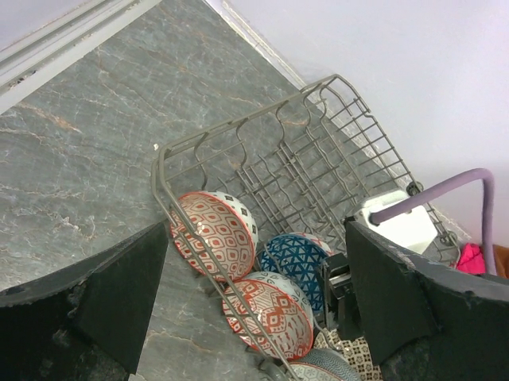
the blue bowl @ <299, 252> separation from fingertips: 0.264 metres
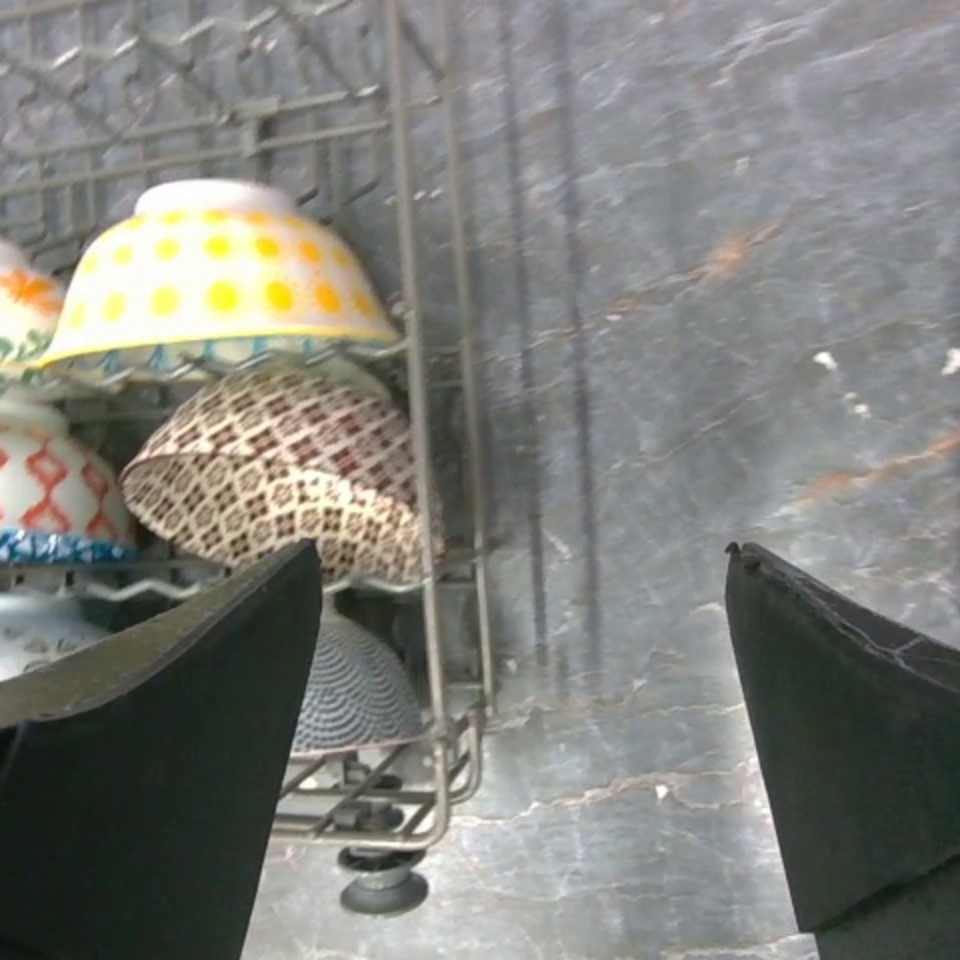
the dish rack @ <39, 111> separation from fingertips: 0.387 metres
